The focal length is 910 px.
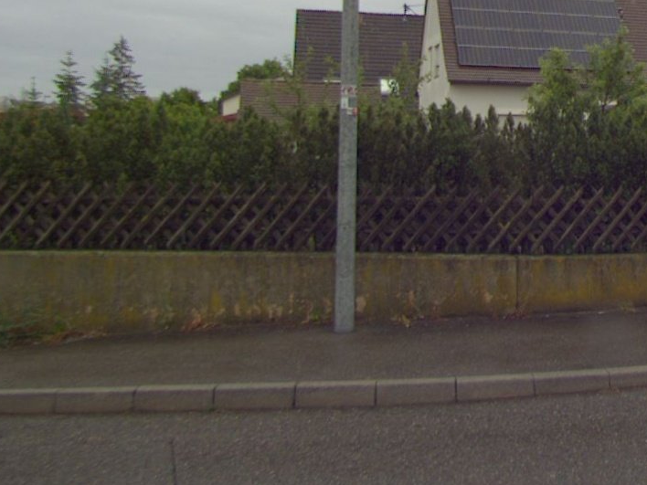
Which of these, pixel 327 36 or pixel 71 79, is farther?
pixel 327 36

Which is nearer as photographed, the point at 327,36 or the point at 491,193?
the point at 491,193

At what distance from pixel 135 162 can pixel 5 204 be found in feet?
3.62

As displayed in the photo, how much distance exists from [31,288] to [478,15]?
24939mm

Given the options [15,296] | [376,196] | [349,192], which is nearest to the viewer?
[349,192]

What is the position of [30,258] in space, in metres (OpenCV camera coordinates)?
(-2.43, 0.10, 8.60)

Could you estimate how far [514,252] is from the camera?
8.13m

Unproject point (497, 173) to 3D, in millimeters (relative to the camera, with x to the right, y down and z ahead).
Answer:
(1577, -592, 8249)

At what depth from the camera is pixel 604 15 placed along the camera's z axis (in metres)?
31.3

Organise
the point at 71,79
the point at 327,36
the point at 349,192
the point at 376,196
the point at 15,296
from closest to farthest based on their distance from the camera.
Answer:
the point at 349,192 → the point at 376,196 → the point at 15,296 → the point at 71,79 → the point at 327,36

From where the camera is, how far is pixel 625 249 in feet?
25.8

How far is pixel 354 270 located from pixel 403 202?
0.81m

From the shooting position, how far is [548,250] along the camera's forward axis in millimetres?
7820

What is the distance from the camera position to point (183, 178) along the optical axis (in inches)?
338

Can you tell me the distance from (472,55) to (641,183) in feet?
73.9

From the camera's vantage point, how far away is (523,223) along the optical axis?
25.4 ft

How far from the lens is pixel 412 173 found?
8.17 meters

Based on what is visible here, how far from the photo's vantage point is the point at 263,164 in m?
8.20

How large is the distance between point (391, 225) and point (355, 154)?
0.88m

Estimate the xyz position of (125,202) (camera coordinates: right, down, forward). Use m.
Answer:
(-1.66, -0.36, 8.46)

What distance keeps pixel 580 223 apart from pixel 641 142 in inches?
38.0

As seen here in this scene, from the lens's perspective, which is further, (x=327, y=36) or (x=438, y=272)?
(x=327, y=36)

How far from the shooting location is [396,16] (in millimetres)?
53440
